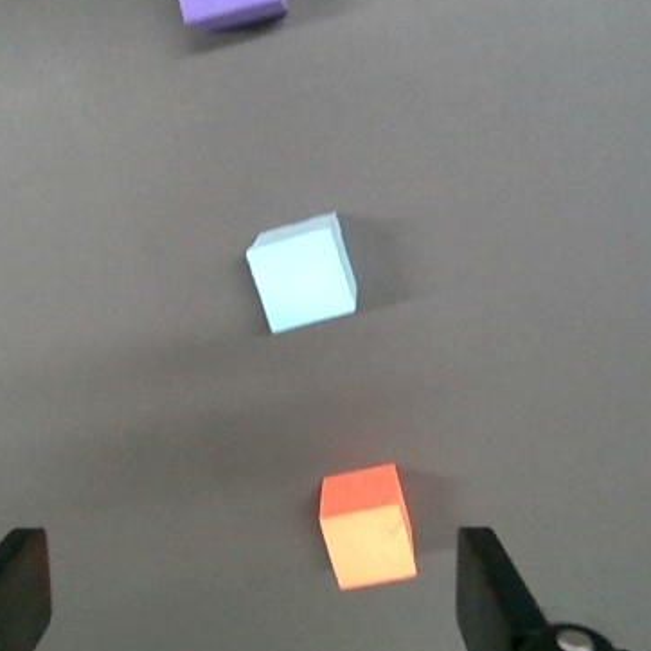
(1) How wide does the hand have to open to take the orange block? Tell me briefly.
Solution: 6.4 cm wide.
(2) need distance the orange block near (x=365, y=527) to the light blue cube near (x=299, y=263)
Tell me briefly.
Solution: Estimated: 20.5 cm.
